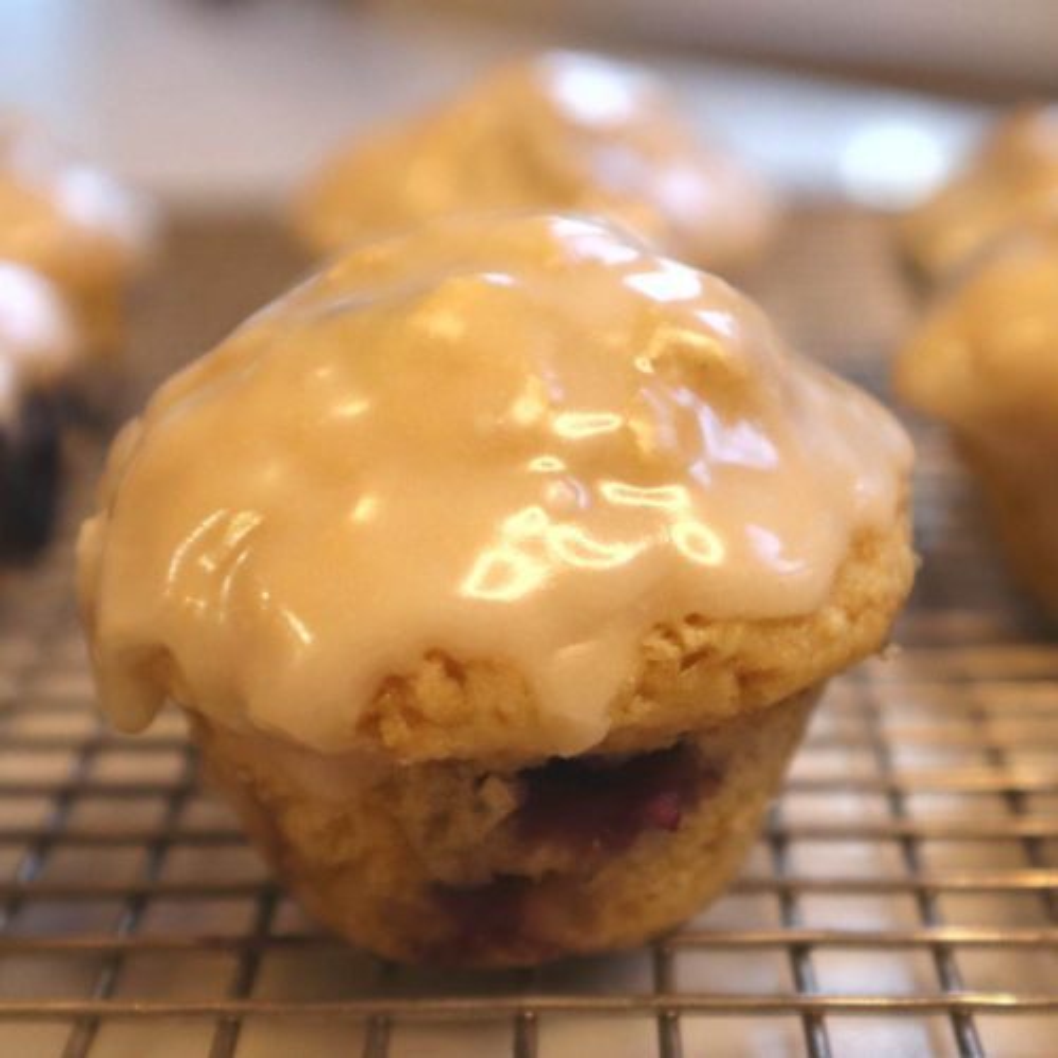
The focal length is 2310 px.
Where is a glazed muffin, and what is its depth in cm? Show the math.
Location: (498, 578)
Edge pixels: (92, 654), (904, 508)
Apparent span = sqrt((904 - 92)**2 + (654 - 508)**2) = 825 px
True span ~ 7.7 cm
Distance = focal length * true span / apparent span = 2310 * 7.7 / 825 = 21.6 cm
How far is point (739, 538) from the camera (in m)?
0.211
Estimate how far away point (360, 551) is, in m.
0.207
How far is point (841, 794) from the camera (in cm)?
25.8
